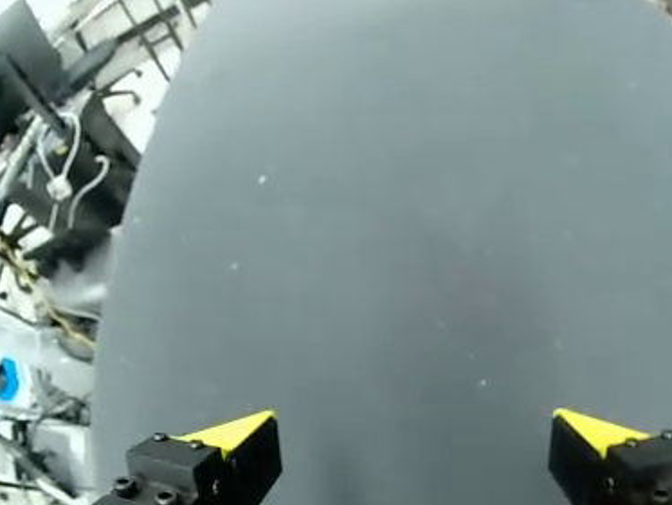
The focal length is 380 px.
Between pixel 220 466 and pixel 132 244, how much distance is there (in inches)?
10.58

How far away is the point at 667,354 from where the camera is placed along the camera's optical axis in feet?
0.500

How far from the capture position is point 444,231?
0.748ft

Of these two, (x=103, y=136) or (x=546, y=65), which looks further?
(x=103, y=136)

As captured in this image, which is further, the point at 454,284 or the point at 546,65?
the point at 546,65

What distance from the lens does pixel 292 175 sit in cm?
28.2

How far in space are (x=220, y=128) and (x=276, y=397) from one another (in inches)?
9.80

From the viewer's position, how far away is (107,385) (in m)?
0.241

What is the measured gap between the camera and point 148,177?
1.102 feet

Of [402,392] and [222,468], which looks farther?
[402,392]

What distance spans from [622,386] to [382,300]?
14.7 centimetres

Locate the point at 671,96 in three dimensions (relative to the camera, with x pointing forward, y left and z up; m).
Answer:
(0.239, -0.309, 0.162)

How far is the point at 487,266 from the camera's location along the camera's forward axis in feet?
0.688

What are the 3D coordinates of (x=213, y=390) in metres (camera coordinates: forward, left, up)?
(0.218, 0.079, -0.082)

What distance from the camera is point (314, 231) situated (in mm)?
252

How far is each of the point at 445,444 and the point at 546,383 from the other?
0.063m

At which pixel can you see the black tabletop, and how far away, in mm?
[485, 188], 236 mm

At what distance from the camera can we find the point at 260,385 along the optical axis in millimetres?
212
